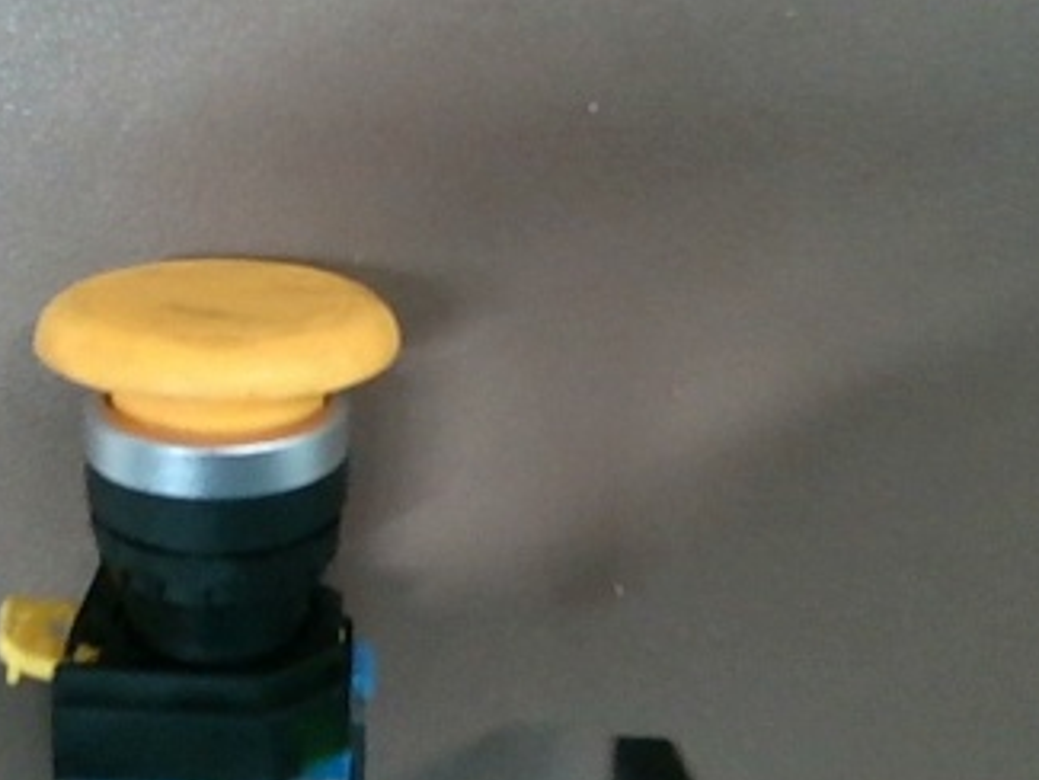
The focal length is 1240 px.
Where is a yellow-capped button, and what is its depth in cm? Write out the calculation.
Pixel: (206, 350)
Edge pixels: (36, 350), (398, 350)
Apparent span = 398 − 36 = 362 px
True span ≈ 3.9 cm
Distance = focal length × true span ÷ apparent span = 1240 × 3.9 ÷ 362 = 13.4 cm
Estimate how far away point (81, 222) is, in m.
0.149
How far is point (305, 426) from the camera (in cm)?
13.2
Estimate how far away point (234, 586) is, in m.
0.131
